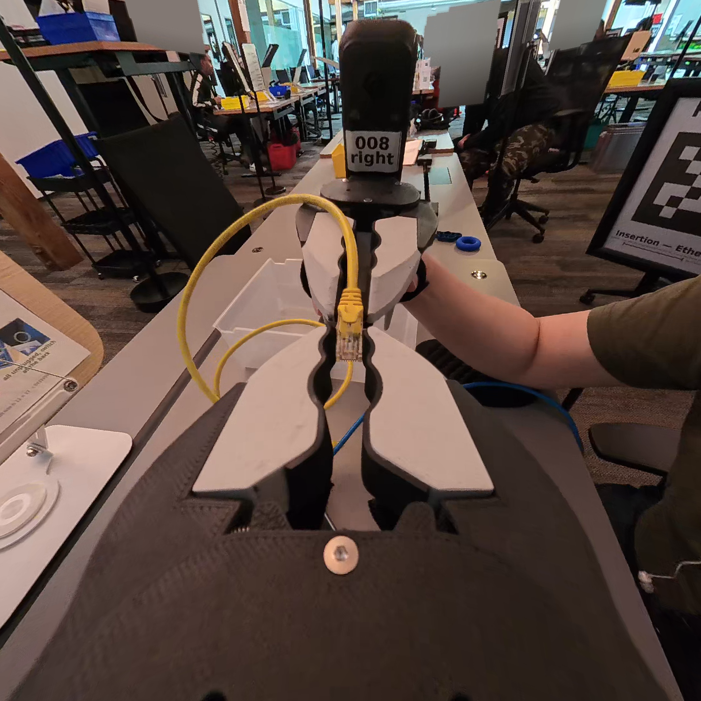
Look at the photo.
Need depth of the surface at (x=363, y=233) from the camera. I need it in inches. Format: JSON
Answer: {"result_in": 8.5}
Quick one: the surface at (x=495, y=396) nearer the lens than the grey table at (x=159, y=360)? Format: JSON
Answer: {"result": true}
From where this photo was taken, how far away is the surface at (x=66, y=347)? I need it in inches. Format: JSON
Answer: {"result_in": 12.8}
